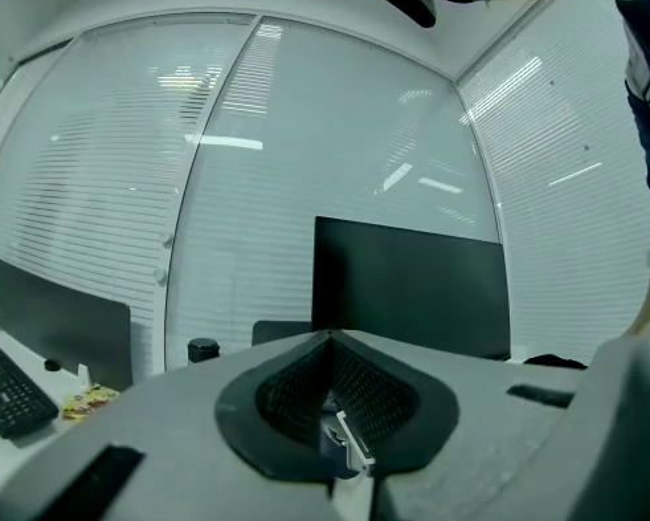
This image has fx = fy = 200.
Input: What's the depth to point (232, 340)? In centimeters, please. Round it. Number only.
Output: 47
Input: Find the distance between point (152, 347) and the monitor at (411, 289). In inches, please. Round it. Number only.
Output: 25
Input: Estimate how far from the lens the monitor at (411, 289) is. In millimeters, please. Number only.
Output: 391
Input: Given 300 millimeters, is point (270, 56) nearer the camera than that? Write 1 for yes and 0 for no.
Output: 0
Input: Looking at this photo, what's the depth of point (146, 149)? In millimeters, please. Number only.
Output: 424
